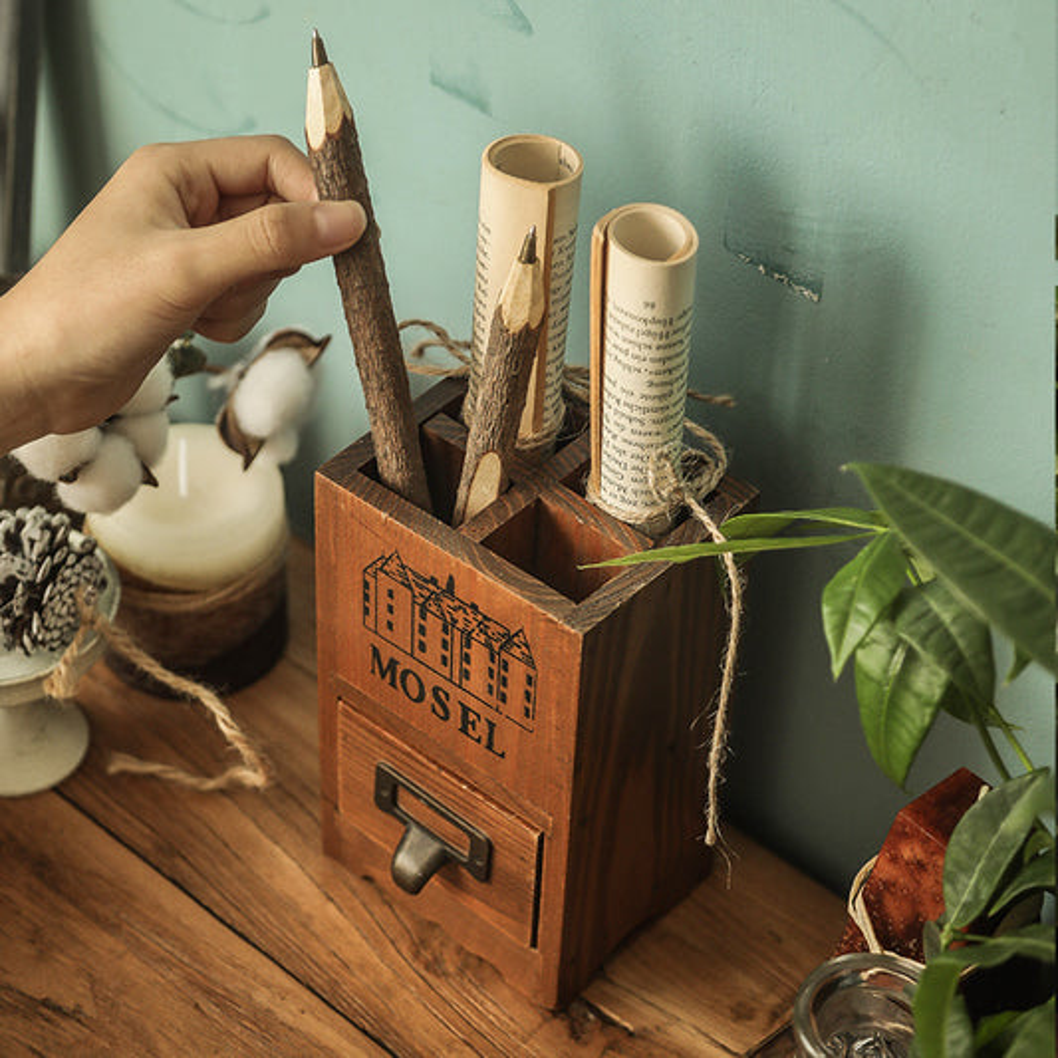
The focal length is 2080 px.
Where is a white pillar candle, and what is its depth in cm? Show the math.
Pixel: (197, 517)
Edge pixels: (108, 552), (280, 481)
Apparent size = √((280 − 108)² + (552 − 481)²) = 186 px
Real size ≈ 6.2 cm
Depth = focal length × real size ÷ apparent size = 2080 × 6.2 ÷ 186 = 69.3 cm
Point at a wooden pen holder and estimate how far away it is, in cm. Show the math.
Pixel: (513, 703)
Edge pixels: (429, 394), (584, 983)
Apparent size = √((584 − 429)² + (983 − 394)²) = 609 px
Real size ≈ 17.1 cm
Depth = focal length × real size ÷ apparent size = 2080 × 17.1 ÷ 609 = 58.4 cm
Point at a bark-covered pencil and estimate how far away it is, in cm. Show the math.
Pixel: (366, 286)
Edge pixels: (314, 32), (409, 501)
Apparent size = √((409 − 314)² + (501 − 32)²) = 479 px
Real size ≈ 12.8 cm
Depth = focal length × real size ÷ apparent size = 2080 × 12.8 ÷ 479 = 55.6 cm
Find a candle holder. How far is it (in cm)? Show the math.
Pixel: (201, 564)
Edge pixels: (201, 681), (203, 425)
Apparent size = √((203 − 201)² + (681 − 425)²) = 256 px
Real size ≈ 8.5 cm
Depth = focal length × real size ÷ apparent size = 2080 × 8.5 ÷ 256 = 69.1 cm
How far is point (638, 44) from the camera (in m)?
0.566
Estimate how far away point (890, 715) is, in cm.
46.7
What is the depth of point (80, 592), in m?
0.627
